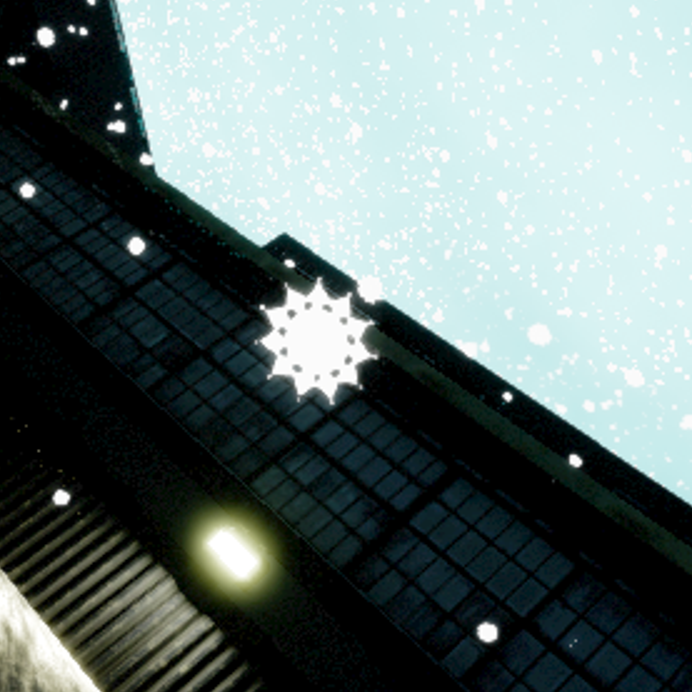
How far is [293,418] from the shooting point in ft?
24.0

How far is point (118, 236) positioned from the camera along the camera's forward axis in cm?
904

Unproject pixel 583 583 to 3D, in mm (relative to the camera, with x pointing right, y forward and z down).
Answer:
(1809, 6229, 1845)

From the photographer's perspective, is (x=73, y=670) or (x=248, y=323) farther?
(x=248, y=323)

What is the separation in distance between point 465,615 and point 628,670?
117 centimetres

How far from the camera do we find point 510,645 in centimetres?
588

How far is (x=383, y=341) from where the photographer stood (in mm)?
7535

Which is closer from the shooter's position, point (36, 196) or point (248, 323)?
point (248, 323)

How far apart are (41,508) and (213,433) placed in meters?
1.68

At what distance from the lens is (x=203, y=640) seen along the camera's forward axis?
225 inches

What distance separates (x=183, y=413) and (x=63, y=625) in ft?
7.57

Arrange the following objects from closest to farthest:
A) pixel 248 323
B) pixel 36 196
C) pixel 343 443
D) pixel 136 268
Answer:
pixel 343 443, pixel 248 323, pixel 136 268, pixel 36 196

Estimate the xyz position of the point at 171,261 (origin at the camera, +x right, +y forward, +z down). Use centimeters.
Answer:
(-192, 875, -90)

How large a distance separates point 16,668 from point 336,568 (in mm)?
4278

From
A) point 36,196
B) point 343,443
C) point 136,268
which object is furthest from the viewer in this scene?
point 36,196

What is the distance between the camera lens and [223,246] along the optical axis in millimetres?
8601

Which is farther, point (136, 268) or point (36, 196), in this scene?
point (36, 196)

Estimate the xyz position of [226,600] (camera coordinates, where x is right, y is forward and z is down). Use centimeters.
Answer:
(-93, 594, 198)

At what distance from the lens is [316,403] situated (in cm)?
743

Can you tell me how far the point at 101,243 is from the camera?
353 inches

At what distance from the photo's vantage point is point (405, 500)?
6720mm

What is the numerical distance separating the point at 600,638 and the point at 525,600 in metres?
0.58

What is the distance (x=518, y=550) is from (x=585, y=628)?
0.76m
